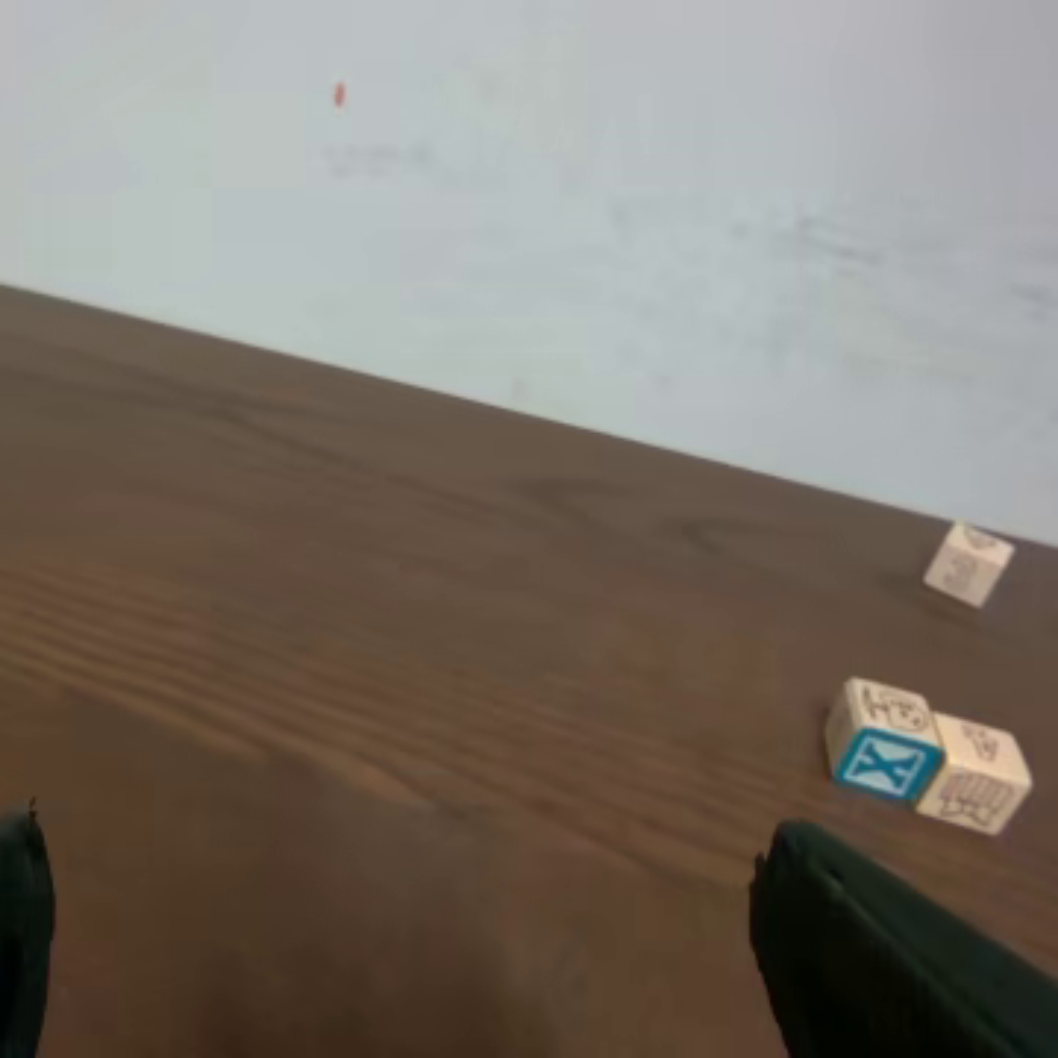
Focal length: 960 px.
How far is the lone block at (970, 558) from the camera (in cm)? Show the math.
Real span ~ 3.8 cm
Endpoints: (951, 598), (984, 532)
Apparent span = sqrt((984 - 951)**2 + (598 - 532)**2) = 74 px
Distance = focal length * real span / apparent span = 960 * 3.8 / 74 = 49.3 cm
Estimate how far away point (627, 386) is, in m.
0.598
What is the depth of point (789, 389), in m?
0.575
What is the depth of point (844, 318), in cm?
54.8
